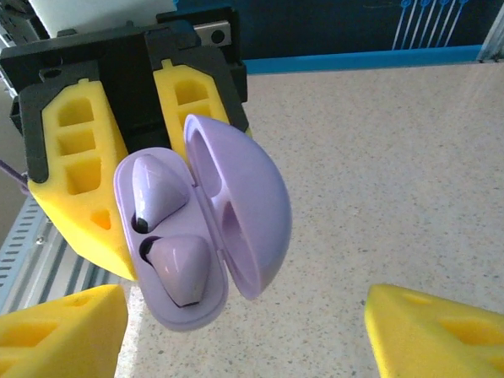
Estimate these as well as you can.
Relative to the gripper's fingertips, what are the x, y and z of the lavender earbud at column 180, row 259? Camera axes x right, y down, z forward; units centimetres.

(-1.5, -1.6, -1.8)

